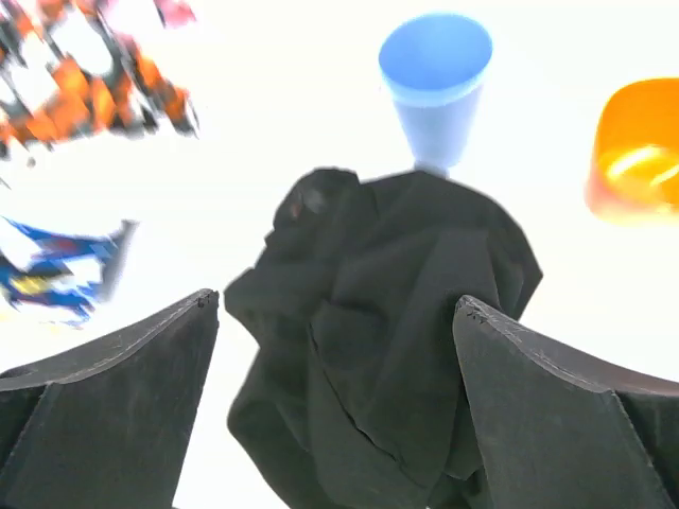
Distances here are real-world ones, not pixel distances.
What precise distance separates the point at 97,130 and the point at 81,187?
2.12 inches

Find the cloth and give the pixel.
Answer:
[393, 350]

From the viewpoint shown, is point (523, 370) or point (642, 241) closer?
point (523, 370)

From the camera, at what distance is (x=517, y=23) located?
431mm

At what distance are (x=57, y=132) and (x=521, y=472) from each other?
430mm

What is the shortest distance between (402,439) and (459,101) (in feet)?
0.732

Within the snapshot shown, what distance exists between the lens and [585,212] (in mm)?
355

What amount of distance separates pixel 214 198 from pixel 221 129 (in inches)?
3.57

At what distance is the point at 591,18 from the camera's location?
41.1 centimetres

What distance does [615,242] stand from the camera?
0.341 meters

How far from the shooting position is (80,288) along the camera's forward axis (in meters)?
0.403

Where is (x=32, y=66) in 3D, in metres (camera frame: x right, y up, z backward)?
(-0.275, 0.167, -0.366)

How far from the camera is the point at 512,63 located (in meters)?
0.418

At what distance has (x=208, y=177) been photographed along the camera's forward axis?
47.2cm

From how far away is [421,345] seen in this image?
0.525ft

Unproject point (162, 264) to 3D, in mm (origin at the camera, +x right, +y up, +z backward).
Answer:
(-194, -12, -450)

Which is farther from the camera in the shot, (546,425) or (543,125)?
(543,125)

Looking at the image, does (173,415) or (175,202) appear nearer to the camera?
(173,415)
